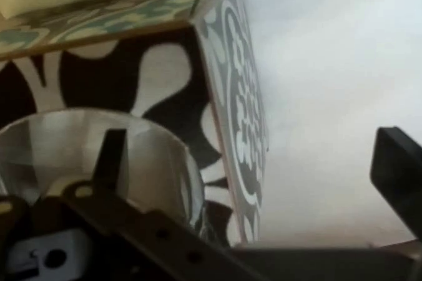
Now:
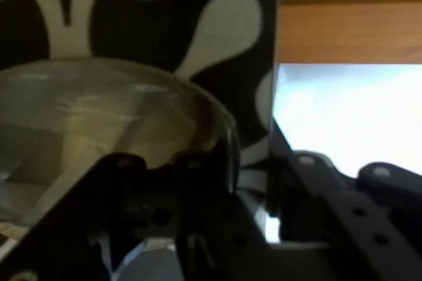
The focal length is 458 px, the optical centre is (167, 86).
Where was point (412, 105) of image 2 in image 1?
out of view
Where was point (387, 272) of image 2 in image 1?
on the gripper
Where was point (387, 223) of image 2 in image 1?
on the gripper
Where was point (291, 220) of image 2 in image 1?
on the gripper
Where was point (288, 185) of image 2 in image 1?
on the gripper
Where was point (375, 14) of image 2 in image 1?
out of view
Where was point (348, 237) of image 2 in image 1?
on the gripper
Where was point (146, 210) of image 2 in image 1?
on the gripper
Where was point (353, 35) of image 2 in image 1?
out of view
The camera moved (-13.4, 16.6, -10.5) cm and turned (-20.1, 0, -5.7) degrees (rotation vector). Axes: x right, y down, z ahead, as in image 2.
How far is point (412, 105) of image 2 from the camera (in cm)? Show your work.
In image 1: out of view, so can't triangulate
Depth: about 48.1 cm
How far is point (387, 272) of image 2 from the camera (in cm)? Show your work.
In image 1: it moves with the camera, so can't triangulate
Depth: about 7.8 cm
